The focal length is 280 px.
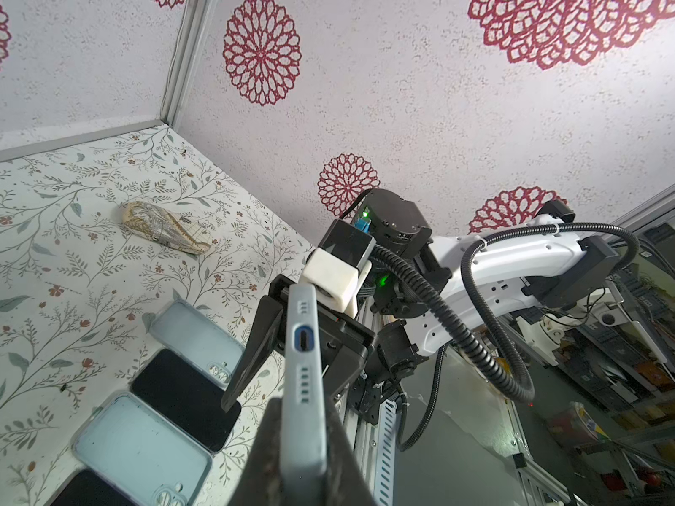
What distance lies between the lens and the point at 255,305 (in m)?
0.536

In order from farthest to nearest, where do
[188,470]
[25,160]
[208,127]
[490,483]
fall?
1. [208,127]
2. [490,483]
3. [25,160]
4. [188,470]

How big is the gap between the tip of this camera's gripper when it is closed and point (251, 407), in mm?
389

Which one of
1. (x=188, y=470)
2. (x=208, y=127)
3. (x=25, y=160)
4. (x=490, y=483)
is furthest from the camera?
(x=208, y=127)

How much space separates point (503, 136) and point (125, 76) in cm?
83.6

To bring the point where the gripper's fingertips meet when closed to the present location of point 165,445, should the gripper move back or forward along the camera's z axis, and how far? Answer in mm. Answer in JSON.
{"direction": "forward", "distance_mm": 232}

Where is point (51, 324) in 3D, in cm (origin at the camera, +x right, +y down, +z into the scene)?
(-36.7, 8.6, 32.4)

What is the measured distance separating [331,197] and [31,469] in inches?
28.24

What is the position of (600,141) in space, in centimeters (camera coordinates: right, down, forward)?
(52.3, -21.0, 63.7)

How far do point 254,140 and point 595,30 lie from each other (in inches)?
28.42

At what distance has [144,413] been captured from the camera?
332 mm

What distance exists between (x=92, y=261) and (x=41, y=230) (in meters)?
0.084

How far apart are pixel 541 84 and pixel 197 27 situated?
753 millimetres

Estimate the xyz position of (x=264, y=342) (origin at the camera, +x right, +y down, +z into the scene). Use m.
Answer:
(-0.054, 0.061, 0.201)

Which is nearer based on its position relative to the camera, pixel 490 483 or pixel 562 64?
pixel 562 64

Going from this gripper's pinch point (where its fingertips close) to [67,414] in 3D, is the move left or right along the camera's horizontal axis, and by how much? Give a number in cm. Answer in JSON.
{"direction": "left", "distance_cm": 29.5}

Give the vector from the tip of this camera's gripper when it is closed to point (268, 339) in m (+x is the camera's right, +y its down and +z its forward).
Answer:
(-0.040, 0.010, 0.111)

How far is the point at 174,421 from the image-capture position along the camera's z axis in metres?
0.345

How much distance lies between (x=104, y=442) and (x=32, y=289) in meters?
0.213

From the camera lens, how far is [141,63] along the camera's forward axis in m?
0.590

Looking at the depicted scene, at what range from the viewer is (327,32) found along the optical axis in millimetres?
620

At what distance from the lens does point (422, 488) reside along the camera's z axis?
53.7 centimetres

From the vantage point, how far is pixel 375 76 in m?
0.645

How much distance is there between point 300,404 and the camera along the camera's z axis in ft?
0.237

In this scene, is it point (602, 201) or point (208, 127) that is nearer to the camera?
point (602, 201)

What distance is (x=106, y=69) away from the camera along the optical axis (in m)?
0.523

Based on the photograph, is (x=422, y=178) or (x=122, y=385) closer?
(x=122, y=385)
